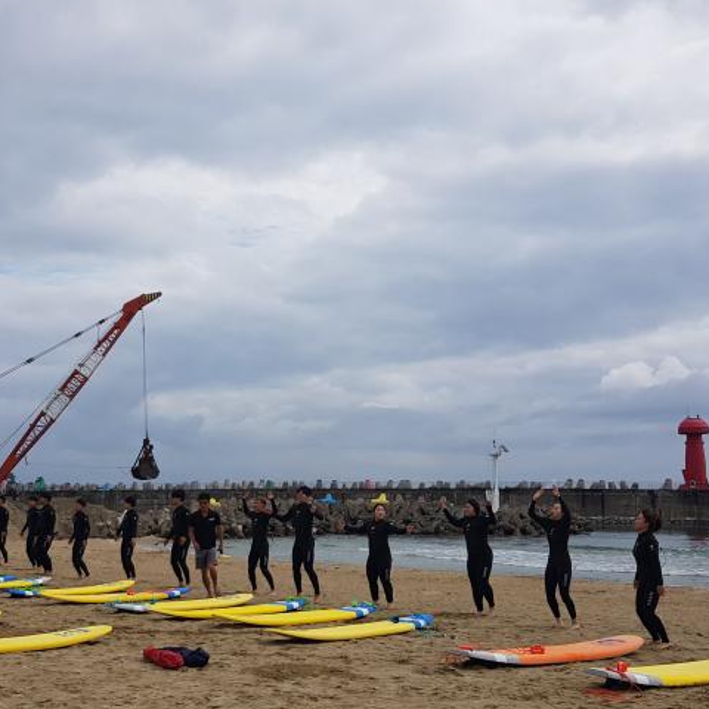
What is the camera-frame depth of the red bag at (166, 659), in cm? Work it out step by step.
Opposite edges: (142, 655), (184, 660)
True span across the line of sight: about 37.7 cm
Span in the image = sqrt((184 - 142)^2 + (660 - 655)^2) = 42 px
Focal length: about 900 px
Distance = focal length * true span / span in the image = 900 * 37.7 / 42 = 807.9 cm
